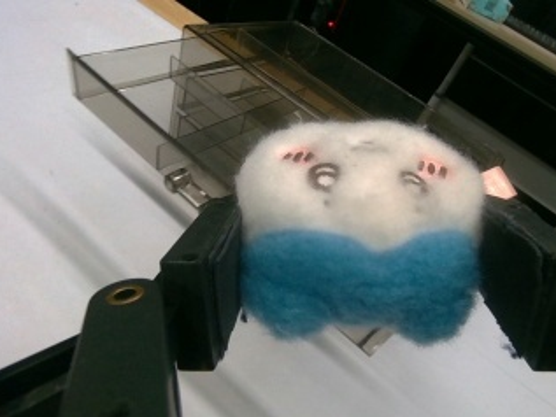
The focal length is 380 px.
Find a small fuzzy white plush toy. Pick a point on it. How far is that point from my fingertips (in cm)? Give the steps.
Where the fingertips would meet: at (361, 232), depth: about 11.2 cm
Small fuzzy white plush toy: at (358, 239), depth: about 7.8 cm
Ahead = object depth - fingertip depth = 7.8 - 11.2 = -3.4 cm
Right of the fingertips: about -0.3 cm
Down from the fingertips: about -0.1 cm
Straight-line distance = sqrt(ahead^2 + right^2 + down^2) = sqrt((-3.4)^2 + (-0.3)^2 + (-0.1)^2) = 3.4 cm
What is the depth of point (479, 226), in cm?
8.8
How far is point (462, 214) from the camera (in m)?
0.085
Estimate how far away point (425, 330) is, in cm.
8.1
